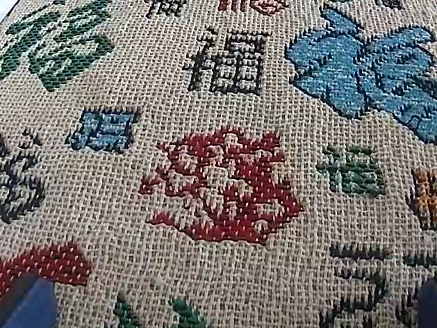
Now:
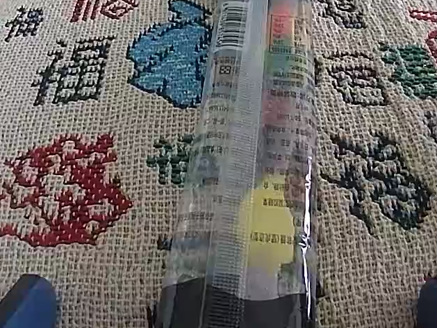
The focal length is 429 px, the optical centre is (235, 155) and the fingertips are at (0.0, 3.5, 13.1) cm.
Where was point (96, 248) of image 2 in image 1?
[267, 249]
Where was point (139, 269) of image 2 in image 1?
[312, 275]
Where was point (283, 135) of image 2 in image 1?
out of view
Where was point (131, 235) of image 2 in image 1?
[304, 239]
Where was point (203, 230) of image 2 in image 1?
[374, 242]
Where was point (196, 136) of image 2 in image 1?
[363, 148]
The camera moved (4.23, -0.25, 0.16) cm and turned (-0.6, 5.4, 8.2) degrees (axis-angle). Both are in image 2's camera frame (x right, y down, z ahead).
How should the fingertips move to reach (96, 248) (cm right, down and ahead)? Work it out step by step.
Same point in image 1: (267, 249)
Lens distortion: significant, but it mostly cancels in the depth
Corrected for the turn = (267, 249) rotated by (0.6, -5.4, -8.2) degrees = (239, 241)
Disparity in x = 239 - 96 = 143 px
Pixels from centre = 239 - 235 = 4 px
Depth = (focal length × move right - pixels from centre × move ahead) / disparity = (429 × 4.23 - 4 × 0.16) / 143 = (1814.67 - 0.64) / 143 = 1814.03 / 143 = 12.7 cm
Right of the camera ≈ -4.3 cm
Down from the camera ≈ 2.9 cm
From the fingertips = (right, down, depth) - fingertips = (-4.3, 2.9, 12.7) - (0.0, 3.5, 13.1) = (-4.3, -0.6, -0.4) cm
Between the fingers? maybe
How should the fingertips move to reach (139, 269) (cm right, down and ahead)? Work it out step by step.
Same point in image 1: (312, 275)
Lens distortion: small
Corrected for the turn = (312, 275) rotated by (0.6, -5.4, -8.2) degrees = (286, 259)
Disparity in x = 286 - 139 = 147 px
Pixels from centre = 286 - 235 = 51 px
Depth = (focal length × move right - pixels from centre × move ahead) / disparity = (429 × 4.23 - 51 × 0.16) / 147 = (1814.67 - 8.16) / 147 = 1806.51 / 147 = 12.3 cm
Right of the camera ≈ -2.8 cm
Down from the camera ≈ 3.4 cm
From the fingertips = (right, down, depth) - fingertips = (-2.8, 3.4, 12.3) - (0.0, 3.5, 13.1) = (-2.8, -0.1, -0.8) cm
Between the fingers? maybe
